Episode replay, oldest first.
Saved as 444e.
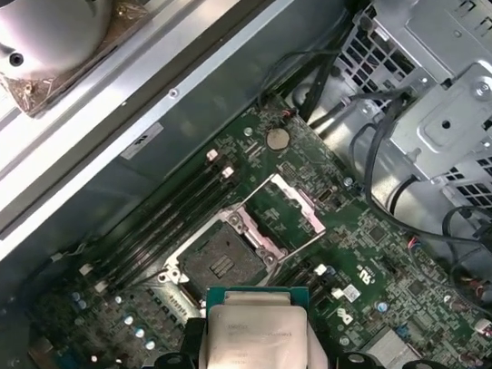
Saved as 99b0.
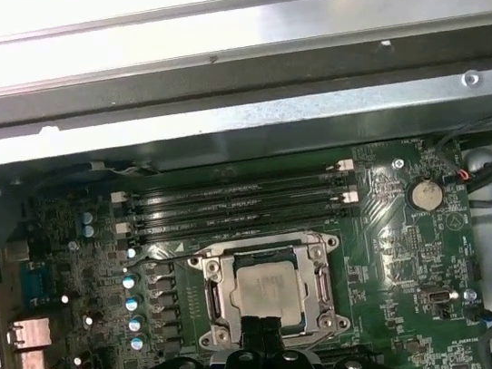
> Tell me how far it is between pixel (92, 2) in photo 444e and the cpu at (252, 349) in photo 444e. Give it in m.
0.33
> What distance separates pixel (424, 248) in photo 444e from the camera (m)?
0.33
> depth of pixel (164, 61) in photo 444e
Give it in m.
0.36
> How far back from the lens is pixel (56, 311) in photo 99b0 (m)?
0.23
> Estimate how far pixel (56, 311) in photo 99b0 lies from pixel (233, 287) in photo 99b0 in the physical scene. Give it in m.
0.12
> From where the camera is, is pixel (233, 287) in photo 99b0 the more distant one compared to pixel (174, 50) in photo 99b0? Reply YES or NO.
NO.
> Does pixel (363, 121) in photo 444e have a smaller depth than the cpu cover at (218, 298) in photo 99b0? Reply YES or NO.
NO.
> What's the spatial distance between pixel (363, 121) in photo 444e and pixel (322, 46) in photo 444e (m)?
0.08
